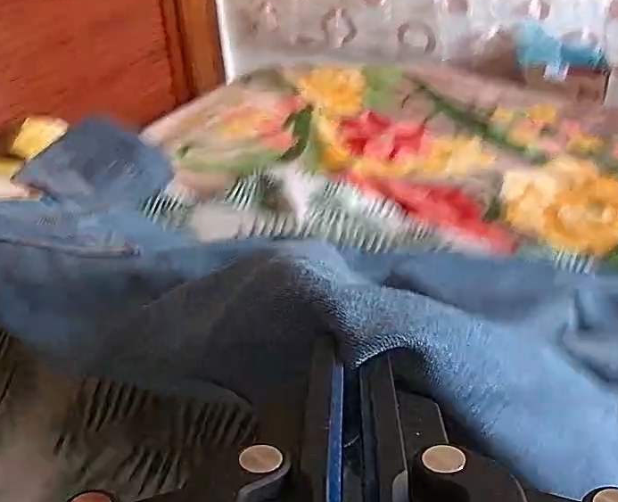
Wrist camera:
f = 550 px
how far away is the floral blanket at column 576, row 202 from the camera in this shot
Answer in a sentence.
The depth is 90.4 centimetres.
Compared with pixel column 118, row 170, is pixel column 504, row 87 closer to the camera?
No
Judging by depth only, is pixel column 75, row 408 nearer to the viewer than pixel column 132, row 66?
Yes
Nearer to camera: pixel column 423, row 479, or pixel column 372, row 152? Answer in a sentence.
Pixel column 423, row 479 is nearer the lens.
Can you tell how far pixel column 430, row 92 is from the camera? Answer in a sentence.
That's 127.8 centimetres.
